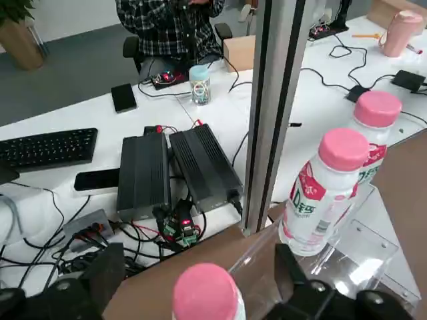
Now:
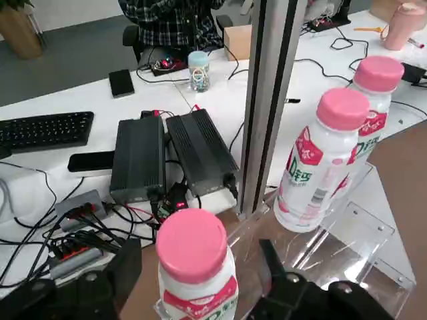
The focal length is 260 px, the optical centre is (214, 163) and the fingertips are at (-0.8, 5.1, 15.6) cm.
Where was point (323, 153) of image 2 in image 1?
[326, 190]
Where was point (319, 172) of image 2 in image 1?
[323, 206]
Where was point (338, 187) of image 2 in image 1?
[341, 216]
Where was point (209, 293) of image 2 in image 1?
out of view
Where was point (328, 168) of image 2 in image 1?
[331, 203]
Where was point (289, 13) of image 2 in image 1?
[289, 54]
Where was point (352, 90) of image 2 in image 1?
[352, 128]
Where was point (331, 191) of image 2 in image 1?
[335, 221]
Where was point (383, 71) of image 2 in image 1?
[381, 109]
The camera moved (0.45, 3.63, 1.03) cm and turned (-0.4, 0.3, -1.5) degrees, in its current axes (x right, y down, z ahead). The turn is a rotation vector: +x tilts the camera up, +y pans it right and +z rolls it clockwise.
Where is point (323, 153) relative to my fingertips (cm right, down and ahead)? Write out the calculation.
Match in image 1: (326, 190)
Lens distortion: small
With the camera's turn undone = (326, 190) rotated by (0.4, -0.3, 1.5) degrees = (324, 191)
Parallax in y = 191 − 153 = 38 px
Pixels from centre = 191 − 163 = 28 px
Depth = (focal length × move down − pixels from centre × move ahead) / parallax = (260 × 3.63 − 28 × 1.03) / 38 = (943.8 − 28.84) / 38 = 914.96 / 38 = 24.1 cm
Right of the camera = (x − centre x) × depth / focal length = (323 − 214) × 24.1 / 260 = 10.1 cm
Down from the camera = (y − centre y) × depth / focal length = (153 − 163) × 24.1 / 260 = -0.9 cm
From the fingertips = (right, down, depth) − fingertips = (10.1, -0.9, 24.1) − (-0.8, 5.1, 15.6) = (10.9, -6.0, 8.5) cm
Would closing now pinch that exact spot? no
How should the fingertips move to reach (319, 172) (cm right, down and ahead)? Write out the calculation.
Match in image 1: (323, 206)
Lens distortion: small
With the camera's turn undone = (323, 206) rotated by (0.4, -0.3, 1.5) degrees = (320, 207)
Parallax in y = 207 − 172 = 35 px
Pixels from centre = 207 − 163 = 44 px
Depth = (focal length × move down − pixels from centre × move ahead) / parallax = (260 × 3.63 − 44 × 1.03) / 35 = (943.8 − 45.32) / 35 = 898.48 / 35 = 25.7 cm
Right of the camera = (x − centre x) × depth / focal length = (319 − 214) × 25.7 / 260 = 10.4 cm
Down from the camera = (y − centre y) × depth / focal length = (172 − 163) × 25.7 / 260 = 0.9 cm
From the fingertips = (right, down, depth) − fingertips = (10.4, 0.9, 25.7) − (-0.8, 5.1, 15.6) = (11.2, -4.2, 10.1) cm
Would closing now pinch that exact spot? no
